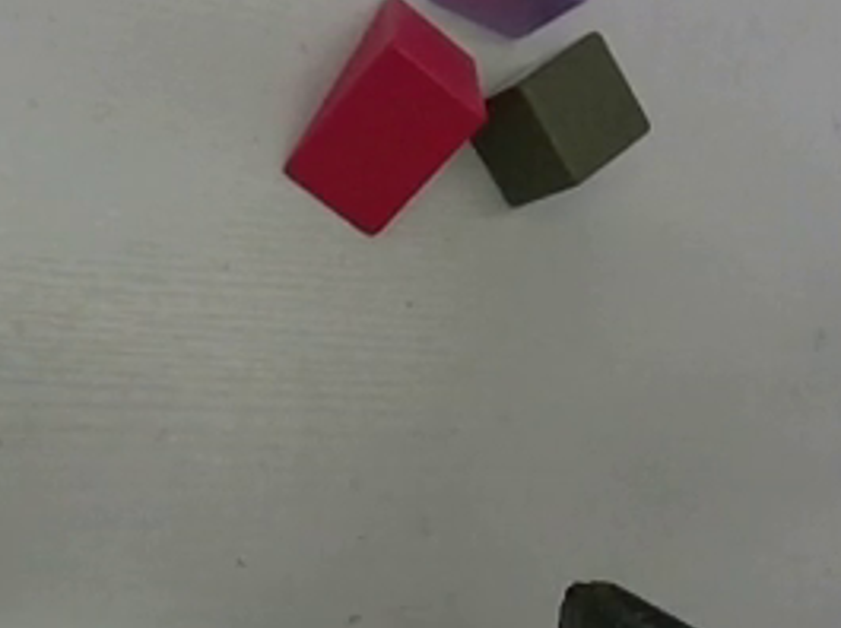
**Question:** Is the dark olive cube at <566, 118> narrow enough for a 90 mm grip?
**Answer:** Yep

**Question:** Horizontal centring check: should the dark olive cube at <566, 118> move left or right, with the camera held still?
**Answer:** Left

